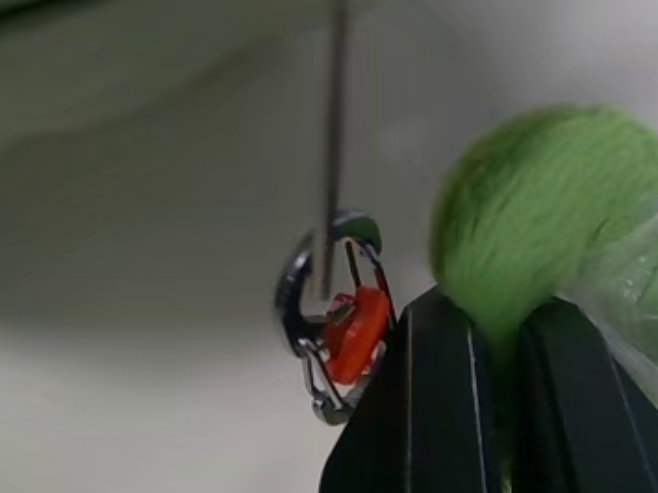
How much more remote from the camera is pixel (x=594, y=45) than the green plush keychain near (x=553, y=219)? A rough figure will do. 75 millimeters behind.
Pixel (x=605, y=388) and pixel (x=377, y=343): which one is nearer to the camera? That's pixel (x=605, y=388).
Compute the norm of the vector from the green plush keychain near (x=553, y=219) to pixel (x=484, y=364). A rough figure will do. I get 20 millimeters.
